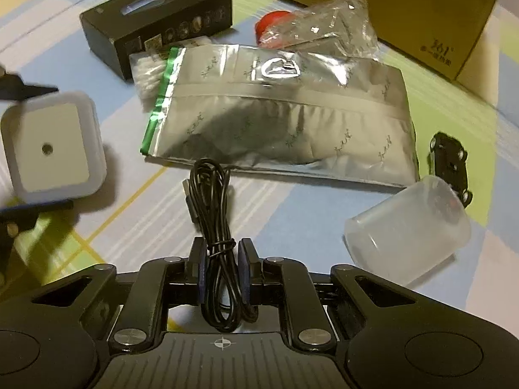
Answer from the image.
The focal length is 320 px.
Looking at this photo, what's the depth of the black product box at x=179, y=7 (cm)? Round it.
Estimated at 24 cm.
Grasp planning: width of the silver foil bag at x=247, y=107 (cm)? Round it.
I'd estimate 7 cm.
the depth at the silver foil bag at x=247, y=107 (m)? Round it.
Maybe 0.18 m.
